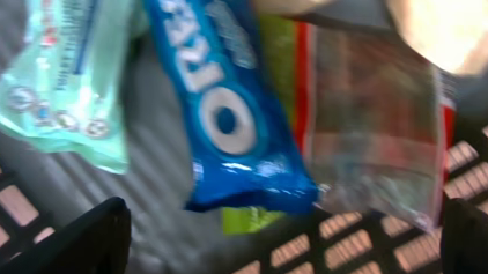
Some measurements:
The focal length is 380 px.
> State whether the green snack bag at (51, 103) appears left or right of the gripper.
left
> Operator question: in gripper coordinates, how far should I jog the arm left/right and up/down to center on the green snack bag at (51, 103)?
120 millimeters to the left, 23 millimeters down
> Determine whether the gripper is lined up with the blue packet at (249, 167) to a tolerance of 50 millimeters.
yes
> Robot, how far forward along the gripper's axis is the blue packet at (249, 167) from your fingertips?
61 millimeters
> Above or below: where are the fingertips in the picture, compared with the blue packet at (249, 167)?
below
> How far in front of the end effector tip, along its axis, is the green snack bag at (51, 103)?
103 millimeters
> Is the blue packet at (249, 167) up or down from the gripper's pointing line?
down
